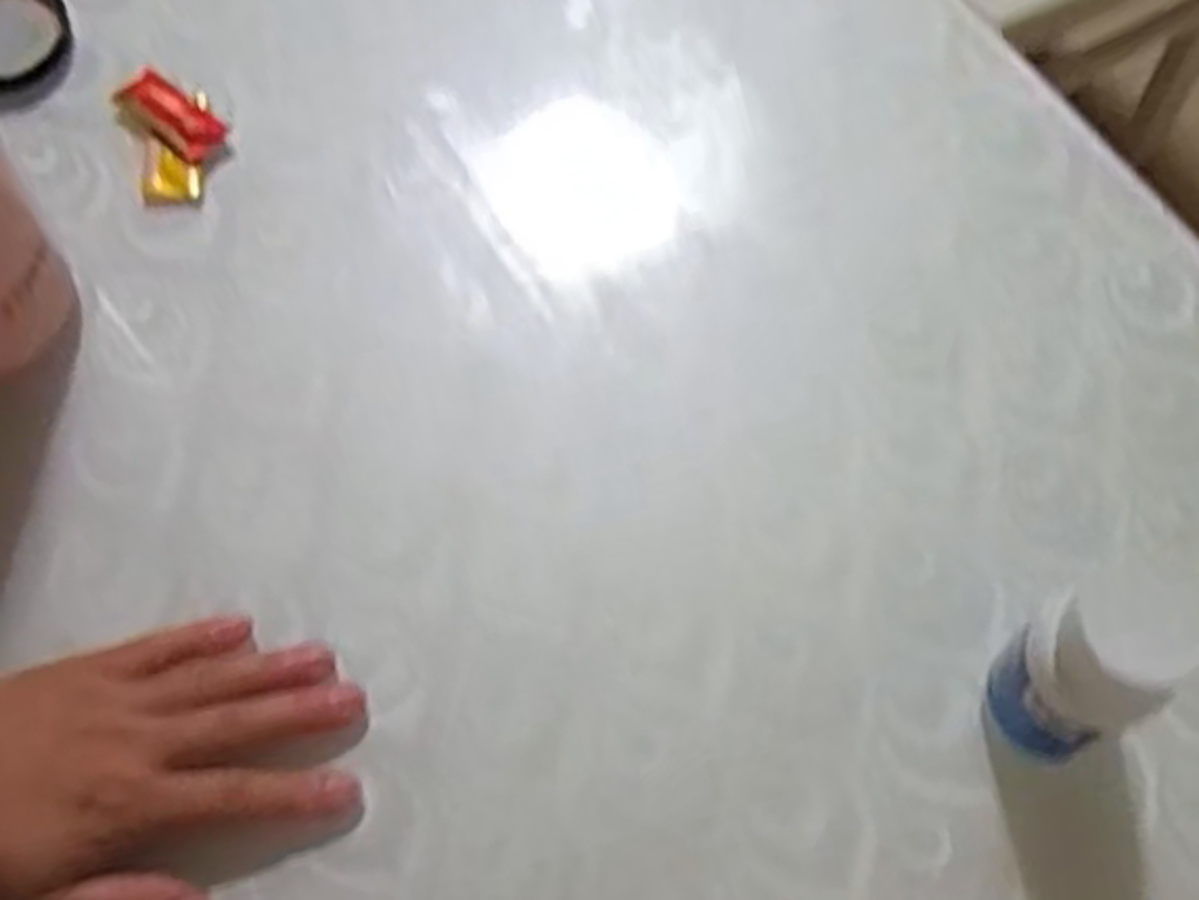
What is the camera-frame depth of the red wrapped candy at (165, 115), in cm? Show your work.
Edge pixels: (121, 84), (227, 148)
True size across the view ≈ 5.7 cm
Size in the image = √((227 - 121)² + (148 - 84)²) = 124 px
Focal length ≈ 1260 px
Distance = focal length · true size / size in the image = 1260 · 5.7 / 124 = 57.9 cm
